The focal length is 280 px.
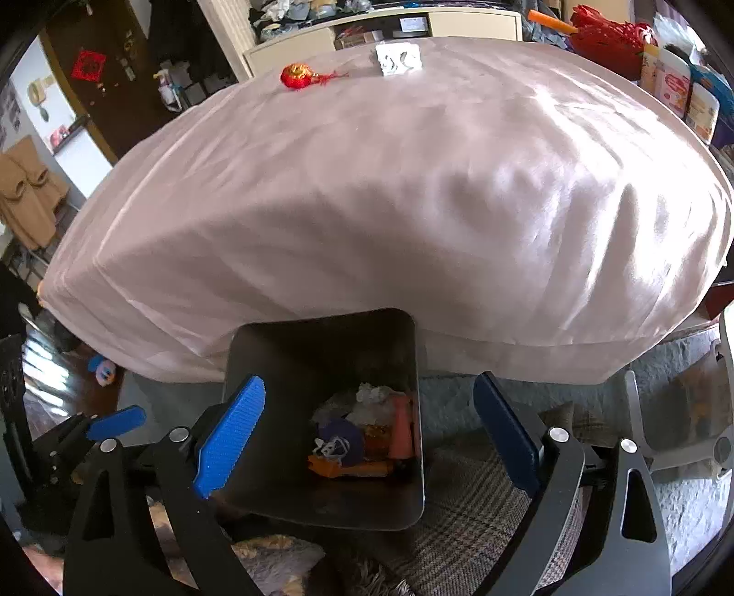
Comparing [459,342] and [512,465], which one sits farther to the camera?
[459,342]

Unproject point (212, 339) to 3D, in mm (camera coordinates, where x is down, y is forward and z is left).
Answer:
(43, 287, 176)

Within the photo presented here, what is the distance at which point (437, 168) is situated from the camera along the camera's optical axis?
0.11 metres

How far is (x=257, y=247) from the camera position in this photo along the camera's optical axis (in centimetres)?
15.9

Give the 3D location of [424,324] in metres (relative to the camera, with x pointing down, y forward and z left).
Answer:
(0.020, 0.242, -0.050)

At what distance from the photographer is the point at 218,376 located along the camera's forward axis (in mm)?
358

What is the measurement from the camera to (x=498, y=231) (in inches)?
5.02

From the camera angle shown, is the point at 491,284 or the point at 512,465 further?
the point at 491,284

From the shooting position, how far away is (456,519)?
207 mm

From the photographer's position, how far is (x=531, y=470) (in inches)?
2.28

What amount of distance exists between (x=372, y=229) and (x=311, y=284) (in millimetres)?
78

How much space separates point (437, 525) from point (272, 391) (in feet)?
0.81

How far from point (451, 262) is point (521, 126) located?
92mm

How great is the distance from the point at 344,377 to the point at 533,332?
297 millimetres

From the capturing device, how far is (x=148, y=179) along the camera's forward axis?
0.22 meters

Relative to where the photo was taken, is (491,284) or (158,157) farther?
(158,157)

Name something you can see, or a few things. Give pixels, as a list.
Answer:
- bin (404,504)

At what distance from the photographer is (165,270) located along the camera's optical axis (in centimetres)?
17.7
